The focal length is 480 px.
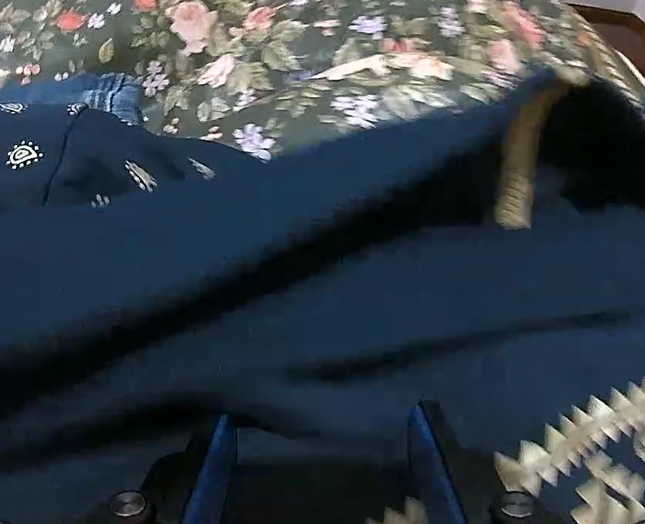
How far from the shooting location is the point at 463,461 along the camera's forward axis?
0.086 meters

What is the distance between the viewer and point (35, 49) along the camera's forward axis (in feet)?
0.935

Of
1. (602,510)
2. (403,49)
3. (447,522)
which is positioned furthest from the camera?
(403,49)

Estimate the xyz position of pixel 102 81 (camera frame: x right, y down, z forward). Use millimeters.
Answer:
(-110, -93, 208)

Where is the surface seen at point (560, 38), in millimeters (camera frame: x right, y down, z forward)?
(238, -230, 397)

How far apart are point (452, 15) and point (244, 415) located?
35.7 centimetres

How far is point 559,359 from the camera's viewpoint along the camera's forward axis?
0.421ft

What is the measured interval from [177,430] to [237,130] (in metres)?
0.196

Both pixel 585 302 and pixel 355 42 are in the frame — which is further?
pixel 355 42

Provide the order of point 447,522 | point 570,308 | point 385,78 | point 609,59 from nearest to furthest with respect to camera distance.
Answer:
point 447,522
point 570,308
point 385,78
point 609,59

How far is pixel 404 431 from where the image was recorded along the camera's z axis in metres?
0.113

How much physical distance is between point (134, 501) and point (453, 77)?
0.267 m

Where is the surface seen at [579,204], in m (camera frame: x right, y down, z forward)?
(0.106, -0.025, 0.175)

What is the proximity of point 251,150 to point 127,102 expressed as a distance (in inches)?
3.06

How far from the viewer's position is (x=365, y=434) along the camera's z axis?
11.1 centimetres

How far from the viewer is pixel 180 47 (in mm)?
347

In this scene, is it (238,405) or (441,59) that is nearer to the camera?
(238,405)

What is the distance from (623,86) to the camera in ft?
1.277

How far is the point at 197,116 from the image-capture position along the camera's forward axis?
0.332m

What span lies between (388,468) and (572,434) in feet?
0.179

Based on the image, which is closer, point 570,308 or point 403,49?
point 570,308

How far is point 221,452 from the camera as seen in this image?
98 mm

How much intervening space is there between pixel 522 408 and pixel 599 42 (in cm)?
48.5
